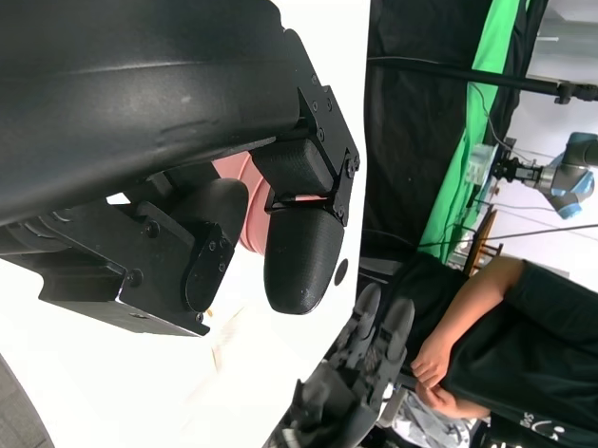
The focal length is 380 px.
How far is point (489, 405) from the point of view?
853 millimetres

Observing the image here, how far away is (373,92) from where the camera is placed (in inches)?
37.00

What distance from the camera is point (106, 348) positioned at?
31.4 cm

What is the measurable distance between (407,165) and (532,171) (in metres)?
0.585

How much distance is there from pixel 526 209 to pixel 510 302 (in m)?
1.175

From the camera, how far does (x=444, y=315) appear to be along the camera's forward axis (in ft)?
3.037

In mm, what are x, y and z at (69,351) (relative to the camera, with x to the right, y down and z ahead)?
(-172, 96, 285)

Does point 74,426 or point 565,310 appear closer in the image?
point 74,426

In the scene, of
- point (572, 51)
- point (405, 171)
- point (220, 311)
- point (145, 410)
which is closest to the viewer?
point (145, 410)

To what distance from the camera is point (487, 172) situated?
1063 mm

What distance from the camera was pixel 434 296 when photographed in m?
0.959

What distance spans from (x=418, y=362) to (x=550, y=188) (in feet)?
2.659

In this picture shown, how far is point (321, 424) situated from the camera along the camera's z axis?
1.154 ft

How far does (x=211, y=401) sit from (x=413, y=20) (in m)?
0.845

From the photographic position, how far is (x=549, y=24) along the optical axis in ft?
4.728

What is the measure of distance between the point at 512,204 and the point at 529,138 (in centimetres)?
36.3

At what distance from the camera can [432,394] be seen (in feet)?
3.097

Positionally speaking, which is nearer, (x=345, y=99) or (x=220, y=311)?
(x=220, y=311)

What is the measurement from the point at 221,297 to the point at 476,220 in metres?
1.390

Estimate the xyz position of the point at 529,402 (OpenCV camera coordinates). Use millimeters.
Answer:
(503, 393, 807)

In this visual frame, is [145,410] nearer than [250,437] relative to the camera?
Yes

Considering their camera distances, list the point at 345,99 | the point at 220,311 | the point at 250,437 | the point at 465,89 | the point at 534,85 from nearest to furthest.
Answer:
the point at 220,311 < the point at 345,99 < the point at 250,437 < the point at 534,85 < the point at 465,89

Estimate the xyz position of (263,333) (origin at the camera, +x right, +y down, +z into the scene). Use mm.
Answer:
(-51, 161, 555)
